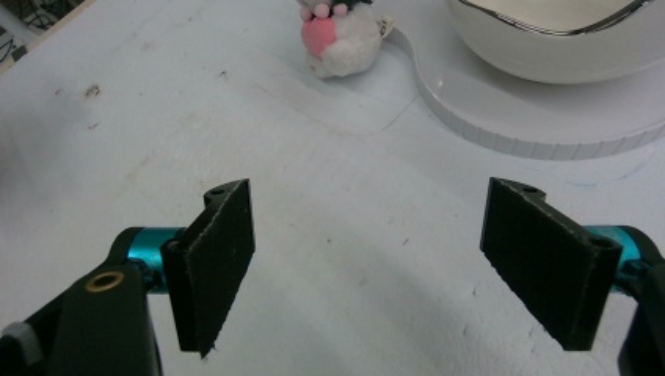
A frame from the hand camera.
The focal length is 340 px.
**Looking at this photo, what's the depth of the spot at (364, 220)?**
202 millimetres

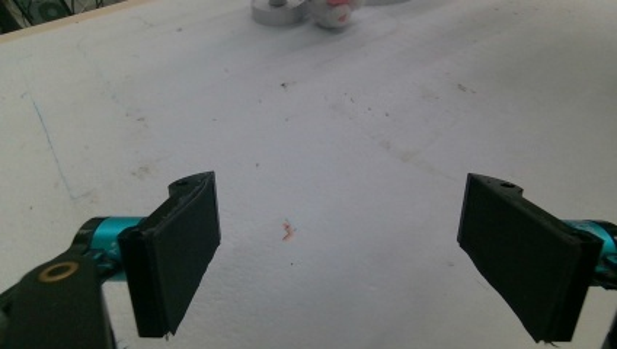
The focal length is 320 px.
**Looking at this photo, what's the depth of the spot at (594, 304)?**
150 millimetres

